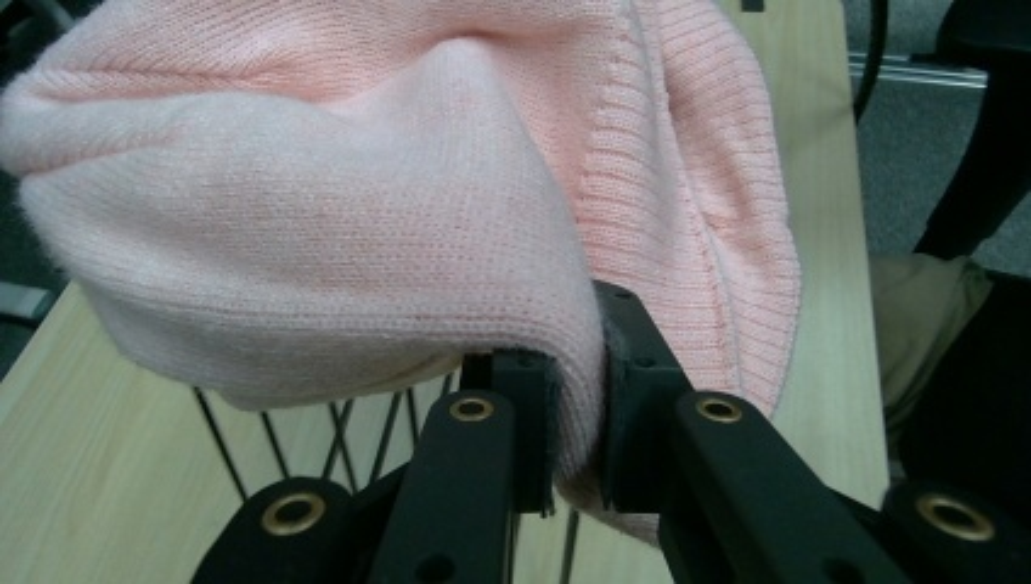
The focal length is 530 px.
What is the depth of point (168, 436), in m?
0.359
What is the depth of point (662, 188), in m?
0.133
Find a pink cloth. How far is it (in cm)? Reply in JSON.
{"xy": [341, 186], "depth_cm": 8.2}
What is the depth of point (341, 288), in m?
0.081
